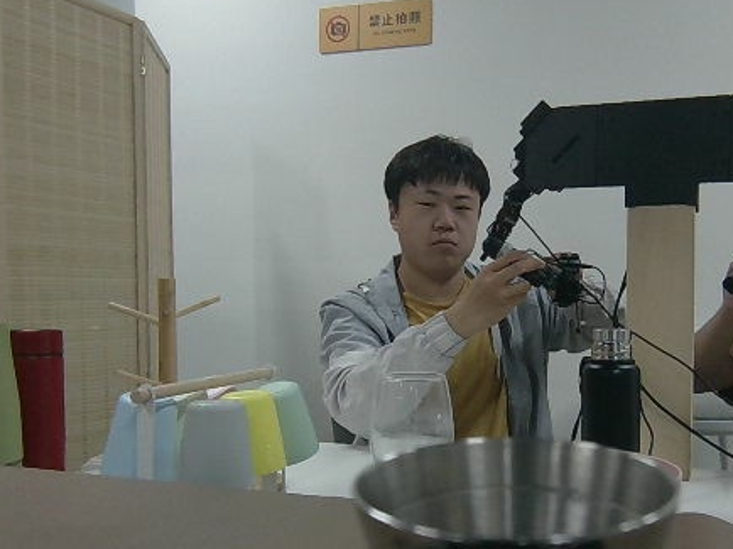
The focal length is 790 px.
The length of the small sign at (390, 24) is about 1.3 feet.
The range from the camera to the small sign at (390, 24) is 8.5 feet.
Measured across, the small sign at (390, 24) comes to 0.5 feet.
